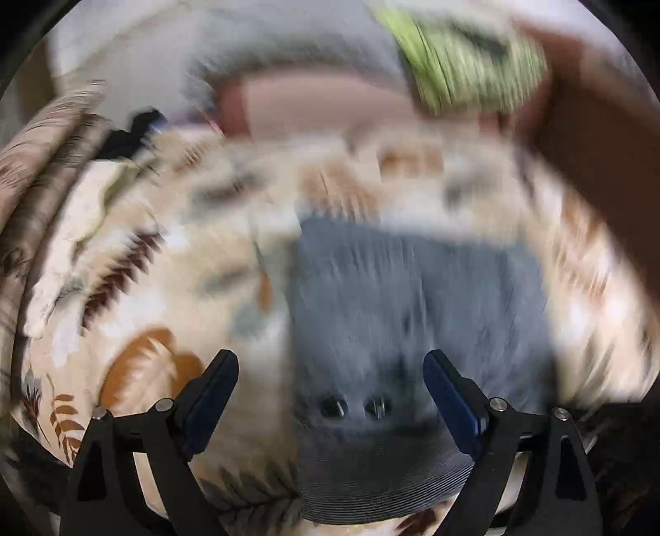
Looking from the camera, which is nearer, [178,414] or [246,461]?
[178,414]

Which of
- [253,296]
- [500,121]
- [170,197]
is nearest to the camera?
[253,296]

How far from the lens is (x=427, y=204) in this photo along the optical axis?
1.069 feet

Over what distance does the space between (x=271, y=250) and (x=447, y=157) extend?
1.390ft

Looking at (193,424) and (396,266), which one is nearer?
(193,424)

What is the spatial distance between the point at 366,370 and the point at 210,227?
0.26m

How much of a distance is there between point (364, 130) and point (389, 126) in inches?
2.57

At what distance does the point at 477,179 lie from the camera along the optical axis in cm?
37.5

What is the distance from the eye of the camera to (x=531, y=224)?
26.1cm

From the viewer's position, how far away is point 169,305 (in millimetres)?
219

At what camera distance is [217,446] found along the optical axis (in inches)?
5.57

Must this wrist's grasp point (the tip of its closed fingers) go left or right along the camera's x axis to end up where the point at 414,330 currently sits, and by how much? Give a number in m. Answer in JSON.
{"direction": "right", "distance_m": 0.057}

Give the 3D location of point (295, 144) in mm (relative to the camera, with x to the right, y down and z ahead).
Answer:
(-71, -293, 475)

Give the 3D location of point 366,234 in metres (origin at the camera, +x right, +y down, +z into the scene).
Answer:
(0.031, -0.040, 0.206)

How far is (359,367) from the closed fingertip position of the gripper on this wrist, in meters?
0.03

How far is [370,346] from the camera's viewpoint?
157 millimetres

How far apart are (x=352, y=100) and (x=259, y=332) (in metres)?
0.57

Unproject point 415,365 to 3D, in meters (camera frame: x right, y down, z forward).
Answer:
(0.056, 0.053, 0.151)

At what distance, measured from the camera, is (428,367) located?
0.10 m

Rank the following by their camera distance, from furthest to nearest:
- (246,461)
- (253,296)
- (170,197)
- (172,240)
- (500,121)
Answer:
(500,121) → (170,197) → (172,240) → (253,296) → (246,461)

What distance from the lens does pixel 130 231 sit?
26.5cm

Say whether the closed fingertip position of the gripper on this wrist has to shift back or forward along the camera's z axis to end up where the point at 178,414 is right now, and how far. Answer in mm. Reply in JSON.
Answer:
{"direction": "back", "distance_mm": 67}

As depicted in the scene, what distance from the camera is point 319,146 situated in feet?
1.51

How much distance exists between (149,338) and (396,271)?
229 millimetres

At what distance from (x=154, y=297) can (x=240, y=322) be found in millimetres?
113

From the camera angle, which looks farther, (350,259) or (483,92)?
(483,92)

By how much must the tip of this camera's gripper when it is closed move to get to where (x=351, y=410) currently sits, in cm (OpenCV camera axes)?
(1.4, 4.2, 0.9)
